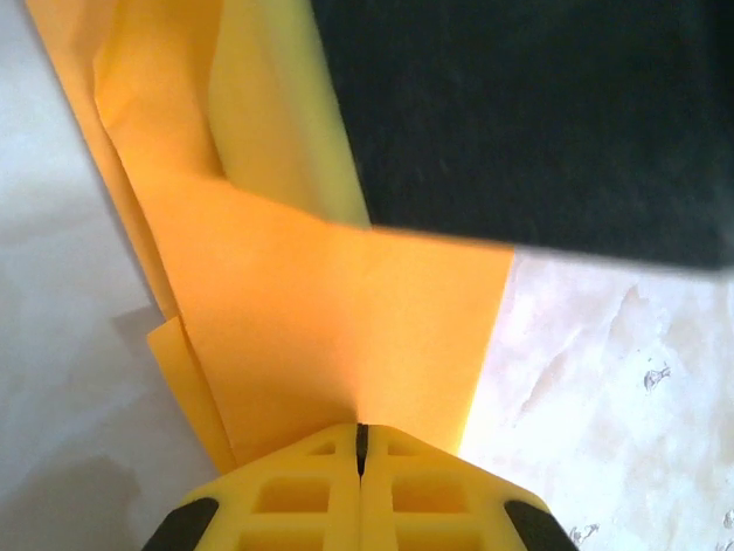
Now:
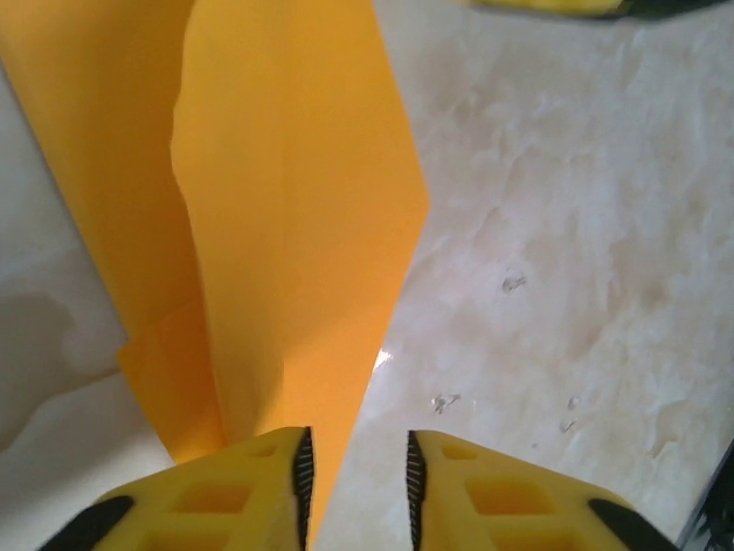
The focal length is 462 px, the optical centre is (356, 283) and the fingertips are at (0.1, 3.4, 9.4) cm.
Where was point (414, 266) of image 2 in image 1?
[543, 369]
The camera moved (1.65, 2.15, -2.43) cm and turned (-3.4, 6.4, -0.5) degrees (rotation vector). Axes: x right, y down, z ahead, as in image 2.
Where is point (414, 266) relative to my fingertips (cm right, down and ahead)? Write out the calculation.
In image 1: (543, 369)
Lens distortion: small
With the camera's turn undone = (543, 369) rotated by (3.4, -6.4, 0.5) degrees = (483, 340)
Disparity in y = 340 - 266 = 74 px
Pixels from centre = 340 - 283 = 57 px
Depth = (focal length × move down - pixels from centre × move ahead) / disparity = (462 × 2.15 - 57 × (-2.43)) / 74 = (993.3 - (-138.51)) / 74 = 1131.81 / 74 = 15.3 cm
Right of the camera = (x - centre x) × depth / focal length = (414 - 356) × 15.3 / 462 = 1.9 cm
Down from the camera = (y - centre y) × depth / focal length = (266 - 283) × 15.3 / 462 = -0.6 cm
From the fingertips = (right, down, depth) - fingertips = (1.9, -0.6, 15.3) - (0.1, 3.4, 9.4) = (1.8, -4.0, 5.9) cm
Between the fingers? no
